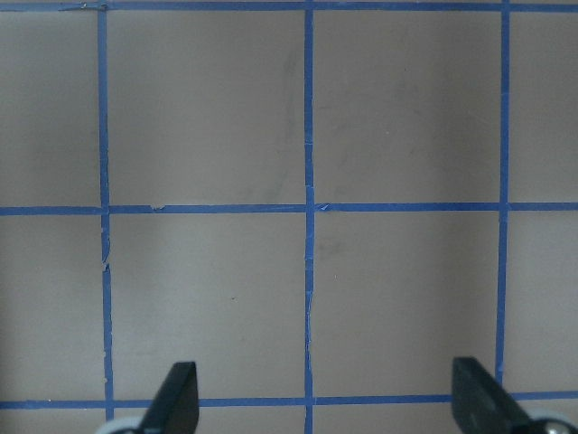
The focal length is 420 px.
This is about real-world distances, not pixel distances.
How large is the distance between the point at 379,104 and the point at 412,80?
0.048 meters

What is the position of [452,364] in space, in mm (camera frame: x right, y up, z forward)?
(200, -181, 519)

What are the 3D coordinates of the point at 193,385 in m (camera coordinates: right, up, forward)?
(-0.033, -0.057, 0.142)

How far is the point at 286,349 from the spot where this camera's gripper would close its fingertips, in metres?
0.367

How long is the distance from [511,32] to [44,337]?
67.0 centimetres

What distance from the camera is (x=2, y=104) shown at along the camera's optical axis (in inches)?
19.29

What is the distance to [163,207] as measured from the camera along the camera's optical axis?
501 mm

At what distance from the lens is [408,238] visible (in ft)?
1.669

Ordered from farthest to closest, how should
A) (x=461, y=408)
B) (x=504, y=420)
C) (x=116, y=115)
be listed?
1. (x=116, y=115)
2. (x=461, y=408)
3. (x=504, y=420)

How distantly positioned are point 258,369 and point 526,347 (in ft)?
1.091

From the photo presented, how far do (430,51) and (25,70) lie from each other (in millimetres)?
477

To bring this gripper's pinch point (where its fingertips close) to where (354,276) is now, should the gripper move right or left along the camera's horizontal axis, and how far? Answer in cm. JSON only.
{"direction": "right", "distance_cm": 6.6}

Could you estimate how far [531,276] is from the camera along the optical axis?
0.515 metres

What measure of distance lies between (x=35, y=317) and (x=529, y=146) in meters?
0.632

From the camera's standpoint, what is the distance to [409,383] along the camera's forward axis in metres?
0.519

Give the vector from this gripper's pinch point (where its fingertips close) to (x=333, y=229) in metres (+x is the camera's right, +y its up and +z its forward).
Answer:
(0.040, 0.045, 0.346)

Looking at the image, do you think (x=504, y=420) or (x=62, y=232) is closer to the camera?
(x=504, y=420)

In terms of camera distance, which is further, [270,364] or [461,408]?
[270,364]

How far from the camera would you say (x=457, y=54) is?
0.498 meters

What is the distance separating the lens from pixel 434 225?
20.03 inches

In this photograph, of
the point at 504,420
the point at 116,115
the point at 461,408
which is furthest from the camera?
the point at 116,115

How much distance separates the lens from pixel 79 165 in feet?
1.627

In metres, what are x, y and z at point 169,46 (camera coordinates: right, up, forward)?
(-0.141, 0.201, 0.490)

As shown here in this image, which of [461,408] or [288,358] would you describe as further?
[288,358]

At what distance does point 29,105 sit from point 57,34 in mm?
89

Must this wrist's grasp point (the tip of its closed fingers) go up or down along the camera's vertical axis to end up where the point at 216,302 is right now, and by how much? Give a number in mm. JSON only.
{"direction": "down", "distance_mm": 44}

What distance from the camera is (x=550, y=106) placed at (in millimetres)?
504
